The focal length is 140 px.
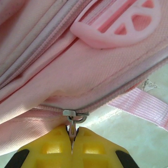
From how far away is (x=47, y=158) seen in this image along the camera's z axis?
2.26 inches

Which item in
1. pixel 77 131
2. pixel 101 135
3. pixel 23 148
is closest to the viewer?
pixel 23 148

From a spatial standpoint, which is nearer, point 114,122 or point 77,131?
point 77,131

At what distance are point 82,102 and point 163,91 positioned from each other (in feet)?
0.409

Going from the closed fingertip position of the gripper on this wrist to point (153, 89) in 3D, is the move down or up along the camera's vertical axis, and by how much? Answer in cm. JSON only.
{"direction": "up", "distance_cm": 2.9}

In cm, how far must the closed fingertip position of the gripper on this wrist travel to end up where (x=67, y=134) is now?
1.3

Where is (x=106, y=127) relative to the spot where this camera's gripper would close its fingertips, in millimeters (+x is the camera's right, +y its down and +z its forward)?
(34, 16, 70)

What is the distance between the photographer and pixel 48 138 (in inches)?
2.89

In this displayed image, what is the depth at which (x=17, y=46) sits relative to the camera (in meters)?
0.085

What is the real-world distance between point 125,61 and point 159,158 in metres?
0.158

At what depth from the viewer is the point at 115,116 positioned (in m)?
0.163

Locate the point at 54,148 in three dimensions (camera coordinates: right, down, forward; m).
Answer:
(-0.016, 0.034, 0.071)

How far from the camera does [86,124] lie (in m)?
0.159

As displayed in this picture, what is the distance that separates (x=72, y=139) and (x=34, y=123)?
3.6cm

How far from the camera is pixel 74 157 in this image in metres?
0.058

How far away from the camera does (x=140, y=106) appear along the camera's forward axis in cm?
16.4

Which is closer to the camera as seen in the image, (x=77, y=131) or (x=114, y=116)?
(x=77, y=131)

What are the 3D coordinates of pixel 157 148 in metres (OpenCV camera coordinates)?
(0.088, 0.078, 0.173)

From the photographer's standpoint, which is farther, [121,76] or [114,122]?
[114,122]

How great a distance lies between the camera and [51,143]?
0.231 ft

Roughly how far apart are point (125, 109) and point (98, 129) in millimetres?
39

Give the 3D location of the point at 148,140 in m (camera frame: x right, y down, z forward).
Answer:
(0.077, 0.067, 0.171)

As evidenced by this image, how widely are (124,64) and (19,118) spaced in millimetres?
82

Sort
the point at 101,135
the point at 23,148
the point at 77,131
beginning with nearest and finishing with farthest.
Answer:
the point at 23,148 < the point at 77,131 < the point at 101,135

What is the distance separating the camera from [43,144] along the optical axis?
6.8 cm

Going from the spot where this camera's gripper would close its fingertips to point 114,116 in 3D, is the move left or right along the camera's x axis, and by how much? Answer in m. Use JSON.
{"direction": "right", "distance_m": 0.043}

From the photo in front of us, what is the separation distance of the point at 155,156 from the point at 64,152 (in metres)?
0.157
